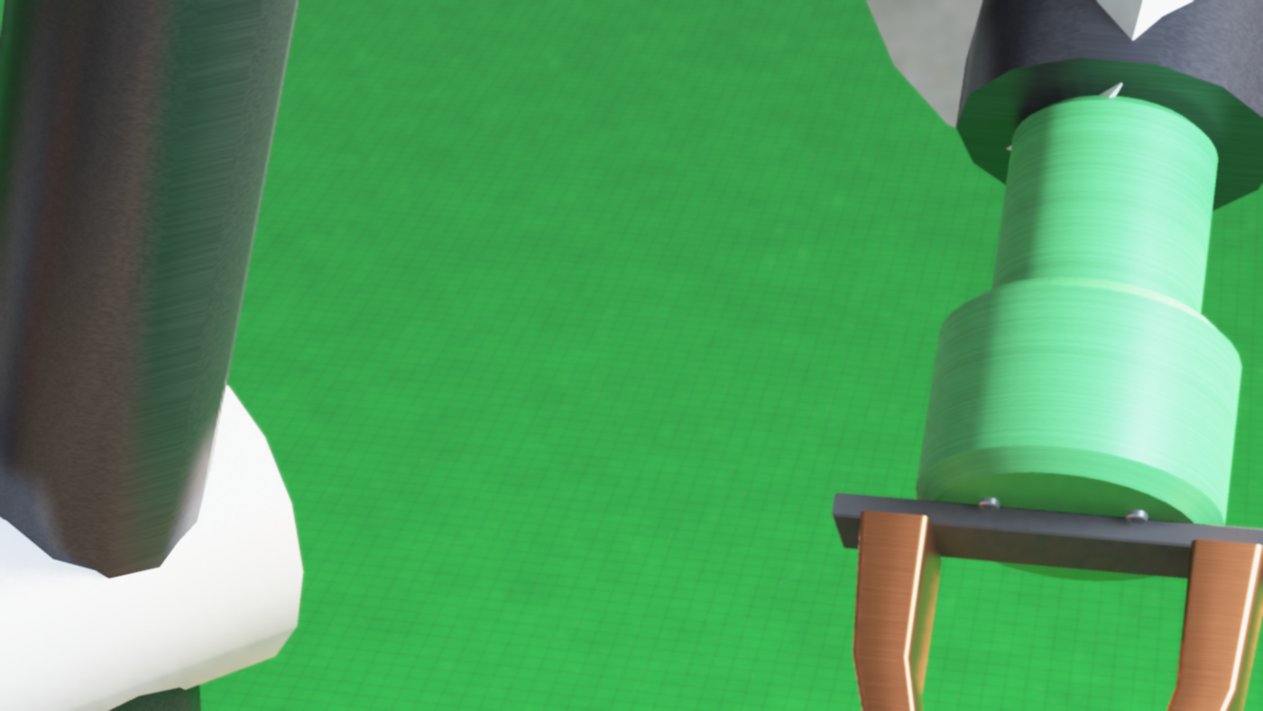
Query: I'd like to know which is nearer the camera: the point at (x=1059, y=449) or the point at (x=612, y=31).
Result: point at (x=1059, y=449)
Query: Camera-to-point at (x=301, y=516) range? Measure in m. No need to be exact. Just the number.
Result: 2.71
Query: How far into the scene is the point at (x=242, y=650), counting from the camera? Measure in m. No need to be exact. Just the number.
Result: 1.02
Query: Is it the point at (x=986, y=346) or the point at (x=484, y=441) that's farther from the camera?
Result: point at (x=484, y=441)
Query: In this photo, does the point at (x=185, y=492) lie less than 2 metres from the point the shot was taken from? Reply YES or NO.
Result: YES
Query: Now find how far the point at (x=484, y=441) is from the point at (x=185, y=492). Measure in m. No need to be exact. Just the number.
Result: 1.87
